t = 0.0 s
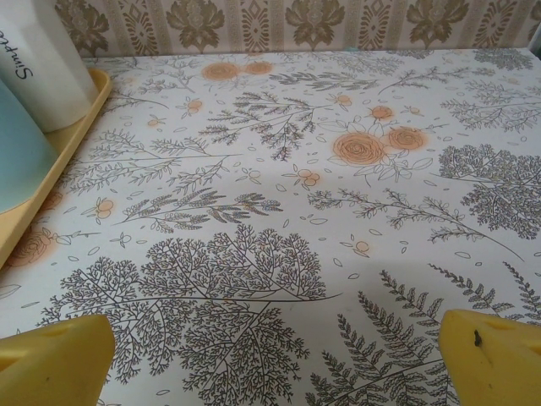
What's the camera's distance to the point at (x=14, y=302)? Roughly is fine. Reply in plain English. The camera is separated from the point at (x=14, y=302) by 18 cm.
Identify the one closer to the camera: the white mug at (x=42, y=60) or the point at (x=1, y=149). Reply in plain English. Of the white mug at (x=42, y=60) and the point at (x=1, y=149), the camera is closer to the point at (x=1, y=149).
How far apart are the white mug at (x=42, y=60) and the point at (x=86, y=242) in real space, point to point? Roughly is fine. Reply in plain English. The segment joining the white mug at (x=42, y=60) and the point at (x=86, y=242) has a length of 15 cm.
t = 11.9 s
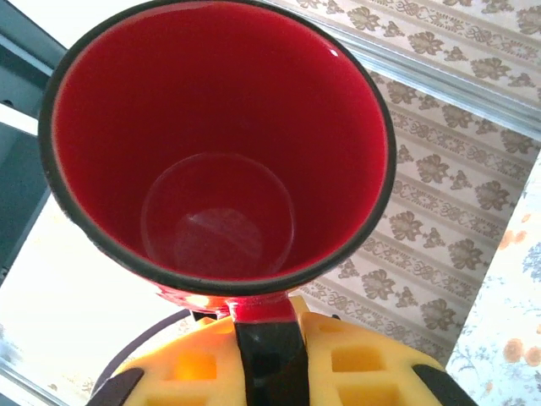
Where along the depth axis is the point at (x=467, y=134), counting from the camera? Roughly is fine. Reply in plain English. The point at (x=467, y=134) sits 73 cm from the camera.
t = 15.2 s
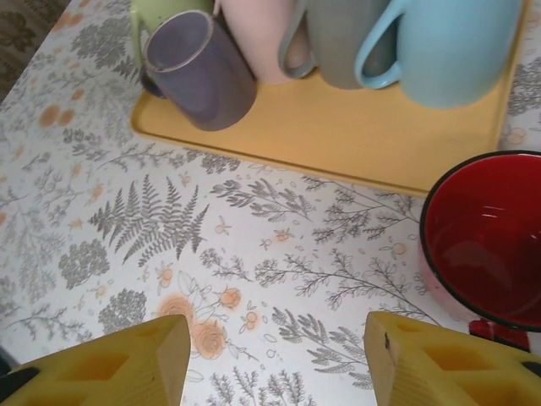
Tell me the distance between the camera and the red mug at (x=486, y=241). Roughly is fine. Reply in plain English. The z-distance from the camera to the red mug at (x=486, y=241) is 23 cm.
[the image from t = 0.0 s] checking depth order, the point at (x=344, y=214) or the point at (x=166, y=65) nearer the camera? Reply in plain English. Between the point at (x=344, y=214) and the point at (x=166, y=65), the one that comes first in depth is the point at (x=344, y=214).
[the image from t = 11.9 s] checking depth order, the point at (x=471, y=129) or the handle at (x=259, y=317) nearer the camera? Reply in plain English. Of the point at (x=471, y=129) and the handle at (x=259, y=317), the one in front from the camera's view is the handle at (x=259, y=317).
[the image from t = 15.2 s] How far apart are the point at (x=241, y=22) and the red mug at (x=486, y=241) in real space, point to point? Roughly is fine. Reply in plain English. distance from the point at (x=241, y=22) to the red mug at (x=486, y=241) is roughly 27 cm
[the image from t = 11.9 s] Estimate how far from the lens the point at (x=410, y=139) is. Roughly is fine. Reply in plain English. Seen from the camera, the point at (x=410, y=139) lies at a depth of 74 cm.
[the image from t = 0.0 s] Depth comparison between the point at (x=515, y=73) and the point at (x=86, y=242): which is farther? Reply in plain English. Depth comparison of the point at (x=515, y=73) and the point at (x=86, y=242): the farther is the point at (x=515, y=73).
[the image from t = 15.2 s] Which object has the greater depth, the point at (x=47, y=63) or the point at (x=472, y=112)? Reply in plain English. Of the pair the point at (x=47, y=63) and the point at (x=472, y=112), the one farther out is the point at (x=47, y=63).
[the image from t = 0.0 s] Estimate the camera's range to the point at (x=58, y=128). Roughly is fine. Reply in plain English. The depth of the point at (x=58, y=128) is 29 cm.
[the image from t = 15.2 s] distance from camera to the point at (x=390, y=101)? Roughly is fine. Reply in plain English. The distance between the lens and the point at (x=390, y=101) is 30 cm.
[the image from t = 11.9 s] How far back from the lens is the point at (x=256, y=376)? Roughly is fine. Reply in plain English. From the lens, the point at (x=256, y=376) is about 7 cm away.
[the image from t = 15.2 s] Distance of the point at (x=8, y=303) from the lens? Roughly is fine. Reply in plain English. The point at (x=8, y=303) appears at a camera distance of 38 cm.
